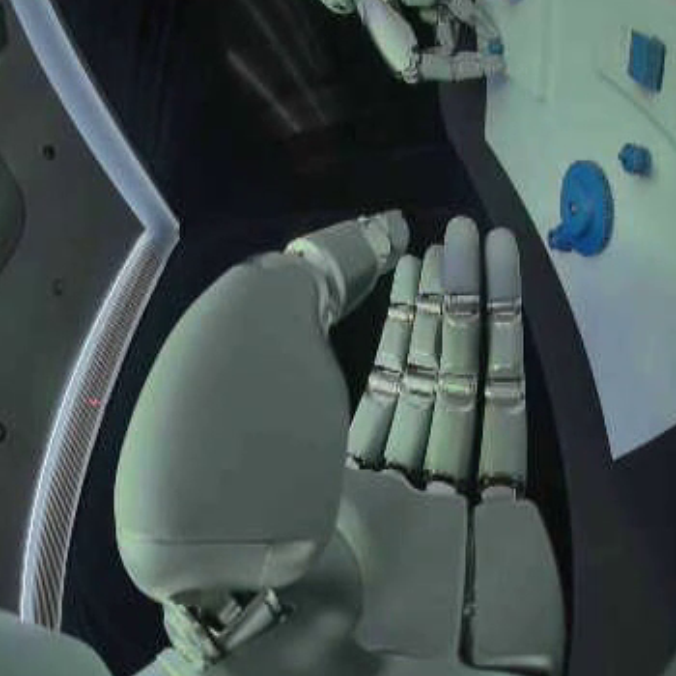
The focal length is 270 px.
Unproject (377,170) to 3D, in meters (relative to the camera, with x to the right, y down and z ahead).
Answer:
(0.168, -0.553, 0.985)

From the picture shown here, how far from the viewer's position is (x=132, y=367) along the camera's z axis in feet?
3.55

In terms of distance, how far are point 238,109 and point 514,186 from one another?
4.147 feet

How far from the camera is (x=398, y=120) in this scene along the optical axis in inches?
39.85

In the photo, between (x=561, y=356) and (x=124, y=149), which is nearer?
(x=561, y=356)

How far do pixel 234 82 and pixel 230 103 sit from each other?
0.09 meters

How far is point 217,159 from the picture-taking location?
3.978ft

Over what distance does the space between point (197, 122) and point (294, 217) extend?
73.9 centimetres

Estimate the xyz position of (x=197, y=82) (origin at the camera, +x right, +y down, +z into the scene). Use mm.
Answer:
(-691, -1005, 923)

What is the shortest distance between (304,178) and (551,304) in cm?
114.0

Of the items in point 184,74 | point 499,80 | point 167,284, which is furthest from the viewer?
point 167,284

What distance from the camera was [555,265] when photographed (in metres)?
0.21

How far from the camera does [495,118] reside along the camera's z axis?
0.27 m

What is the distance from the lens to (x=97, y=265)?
992mm

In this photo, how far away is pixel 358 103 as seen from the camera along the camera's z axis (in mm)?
989

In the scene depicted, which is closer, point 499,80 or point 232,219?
point 499,80

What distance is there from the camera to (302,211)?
1052 millimetres

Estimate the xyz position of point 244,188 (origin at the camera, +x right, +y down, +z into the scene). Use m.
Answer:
(-0.528, -0.674, 1.313)

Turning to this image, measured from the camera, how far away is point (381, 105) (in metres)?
0.97

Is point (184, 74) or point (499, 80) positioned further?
point (184, 74)

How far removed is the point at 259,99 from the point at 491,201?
1.16 m

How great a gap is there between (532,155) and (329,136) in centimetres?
113.0

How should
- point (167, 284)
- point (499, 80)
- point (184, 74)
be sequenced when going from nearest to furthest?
1. point (499, 80)
2. point (184, 74)
3. point (167, 284)
